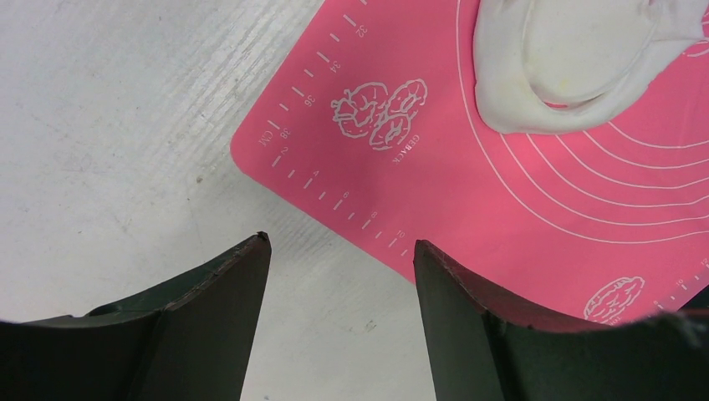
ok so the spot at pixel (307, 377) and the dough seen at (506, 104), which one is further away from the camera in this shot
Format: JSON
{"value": "spot at pixel (307, 377)"}

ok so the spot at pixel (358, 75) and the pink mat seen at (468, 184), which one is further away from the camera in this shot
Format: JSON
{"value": "pink mat seen at (468, 184)"}

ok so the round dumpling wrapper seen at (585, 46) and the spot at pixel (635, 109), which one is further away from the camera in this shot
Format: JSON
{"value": "spot at pixel (635, 109)"}

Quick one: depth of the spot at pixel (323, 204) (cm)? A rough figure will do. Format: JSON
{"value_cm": 19}

